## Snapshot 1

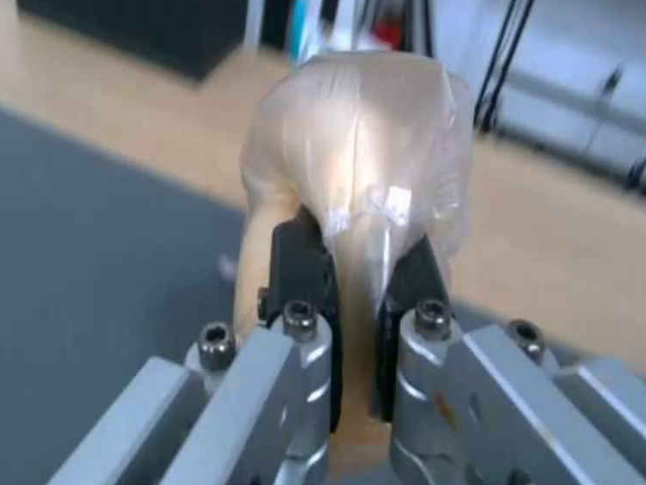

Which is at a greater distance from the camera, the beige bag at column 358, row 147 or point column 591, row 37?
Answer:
Point column 591, row 37 is farther.
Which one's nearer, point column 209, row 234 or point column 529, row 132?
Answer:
Point column 209, row 234 sits closer.
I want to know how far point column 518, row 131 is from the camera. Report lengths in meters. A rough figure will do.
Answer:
Depth: 2.7 metres.
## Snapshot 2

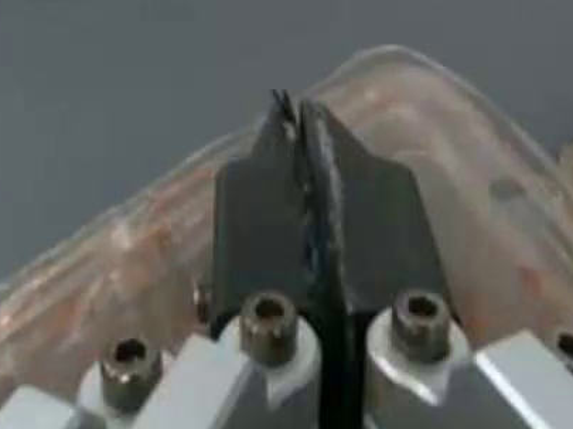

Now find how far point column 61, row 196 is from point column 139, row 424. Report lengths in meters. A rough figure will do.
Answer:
Close to 0.1 metres.
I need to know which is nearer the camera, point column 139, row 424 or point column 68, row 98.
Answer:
Going with point column 139, row 424.
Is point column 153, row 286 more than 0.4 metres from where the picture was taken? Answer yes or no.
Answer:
No.
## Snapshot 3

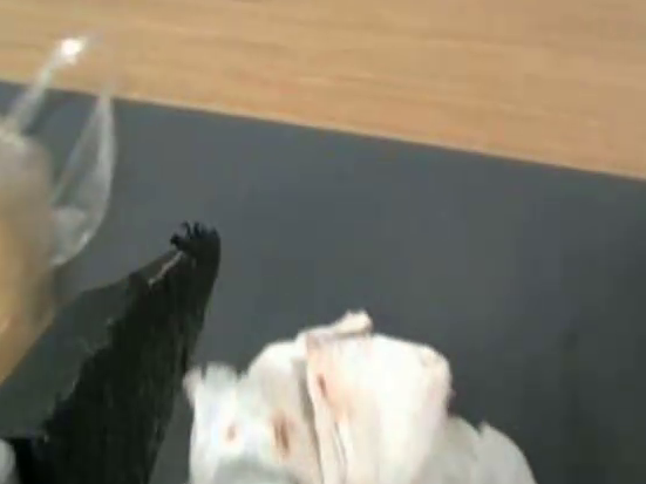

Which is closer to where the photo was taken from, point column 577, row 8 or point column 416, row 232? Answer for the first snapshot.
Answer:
Pretty sure it's point column 416, row 232.
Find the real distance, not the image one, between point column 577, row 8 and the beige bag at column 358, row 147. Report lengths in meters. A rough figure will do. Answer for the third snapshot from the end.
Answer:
I'd say 2.8 metres.
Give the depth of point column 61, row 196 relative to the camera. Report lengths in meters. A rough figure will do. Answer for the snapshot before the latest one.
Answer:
The depth is 0.2 metres.
